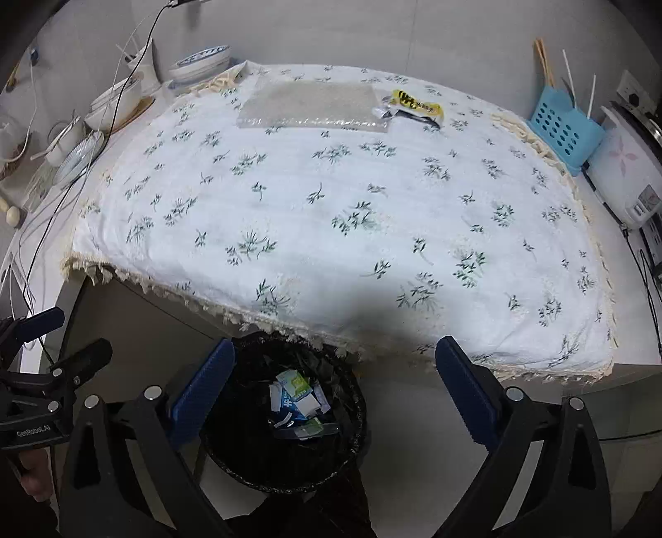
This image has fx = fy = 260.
The z-distance from the camera to the spot at (382, 410) is 848 mm.
The scene depth at the spot at (407, 478) is 715 mm.
The spot at (399, 379) sits deeper in the scene than the spot at (398, 316), by 691 mm.
Along the camera's viewing axis, the spot at (474, 347) is 189 mm out.
In this photo, of the spot at (408, 129) and the spot at (420, 183), the one closer to the camera is the spot at (420, 183).
The actual distance between the spot at (408, 129) and the spot at (474, 347) is close to 303 mm.
The direct distance between the spot at (398, 316) and the spot at (399, 379) works out to 812 mm.
